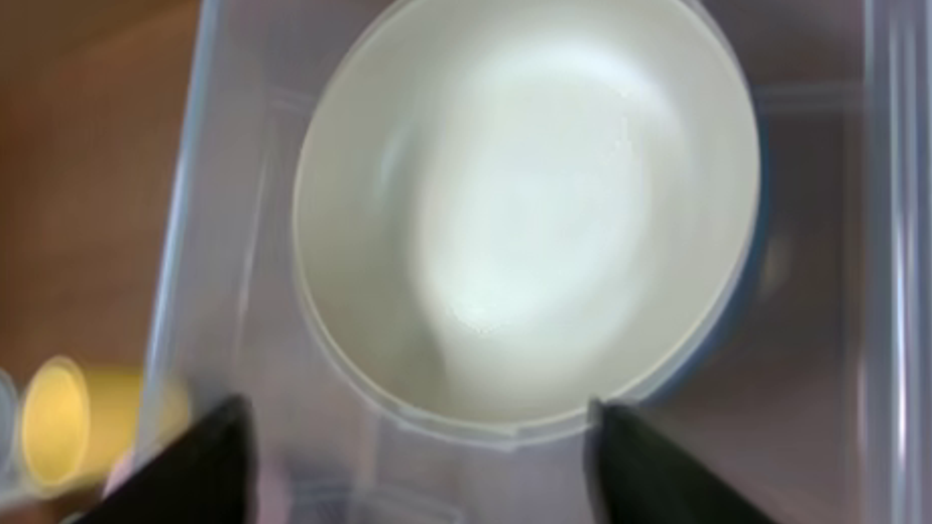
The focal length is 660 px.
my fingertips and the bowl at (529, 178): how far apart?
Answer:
about 0.220 m
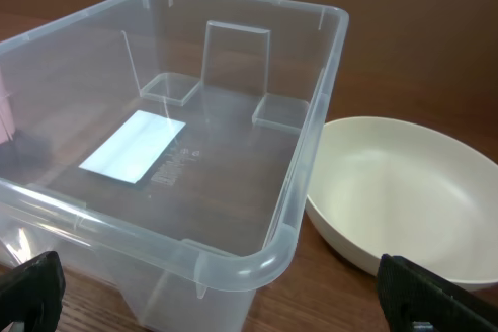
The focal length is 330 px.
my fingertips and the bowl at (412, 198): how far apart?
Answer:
about 0.309 m
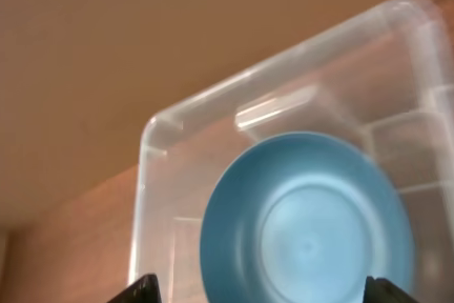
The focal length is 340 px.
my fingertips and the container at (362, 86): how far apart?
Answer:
about 0.313 m
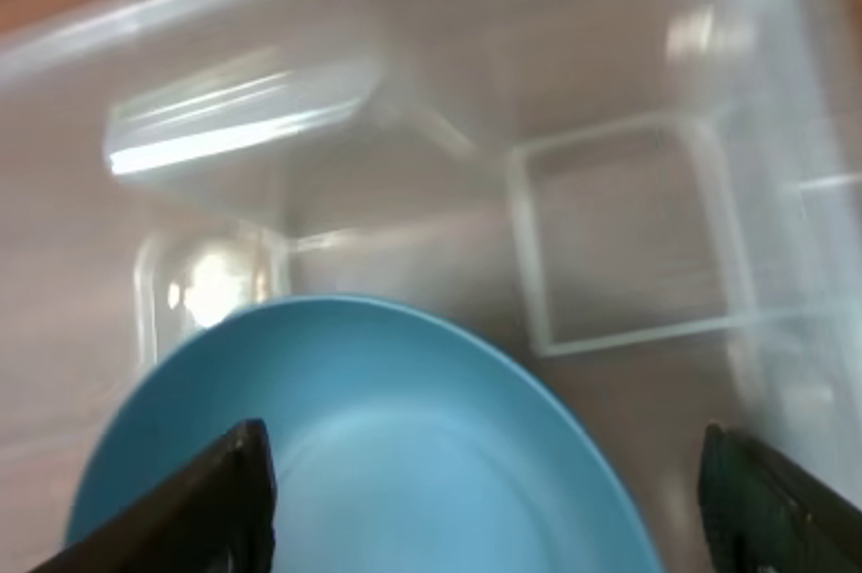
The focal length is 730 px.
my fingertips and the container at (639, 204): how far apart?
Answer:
about 0.164 m
